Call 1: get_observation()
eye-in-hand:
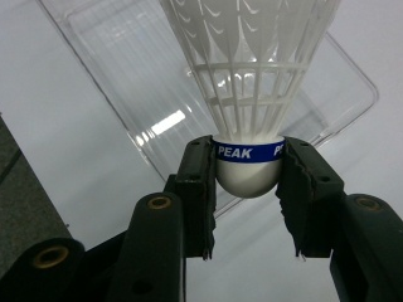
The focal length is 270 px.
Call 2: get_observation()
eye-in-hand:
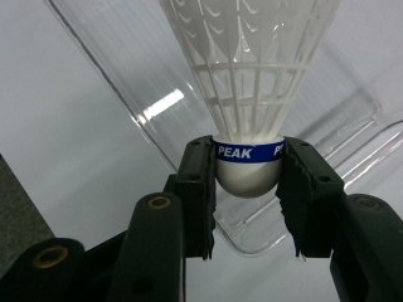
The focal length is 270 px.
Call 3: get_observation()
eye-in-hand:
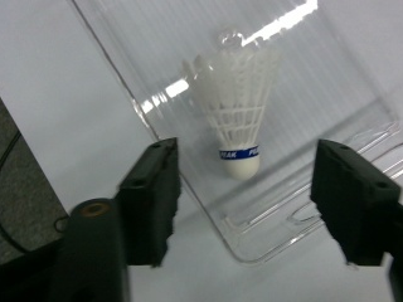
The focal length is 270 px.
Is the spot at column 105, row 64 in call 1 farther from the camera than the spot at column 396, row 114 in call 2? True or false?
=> True.
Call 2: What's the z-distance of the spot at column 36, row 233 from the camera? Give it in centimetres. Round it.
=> 86 centimeters.
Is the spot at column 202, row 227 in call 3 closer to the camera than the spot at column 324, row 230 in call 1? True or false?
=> False.
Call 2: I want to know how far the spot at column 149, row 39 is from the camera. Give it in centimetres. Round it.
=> 21 centimeters.
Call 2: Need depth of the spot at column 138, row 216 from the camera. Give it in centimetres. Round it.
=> 7 centimeters.
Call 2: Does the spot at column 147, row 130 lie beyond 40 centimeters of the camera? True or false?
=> False.
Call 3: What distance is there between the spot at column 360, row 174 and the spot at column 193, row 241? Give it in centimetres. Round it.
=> 14 centimeters.
